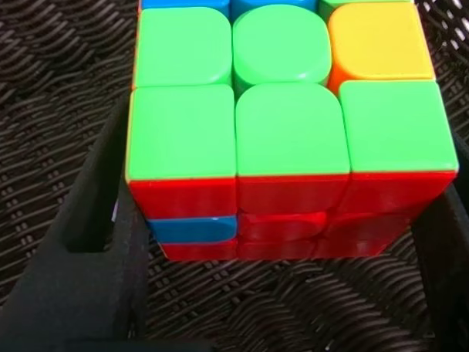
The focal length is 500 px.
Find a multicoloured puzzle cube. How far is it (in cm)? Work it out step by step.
Position in the image: (291, 159)
Opposite edges: (130, 105), (439, 95)
Span in pixels = √((439 - 130)² + (105 - 95)²) = 309 px
True span ≈ 6.0 cm
Distance = focal length · true span / span in pixels = 500 · 6.0 / 309 = 9.7 cm
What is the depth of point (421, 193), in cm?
9.6
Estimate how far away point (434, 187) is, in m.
0.094
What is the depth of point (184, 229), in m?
0.111
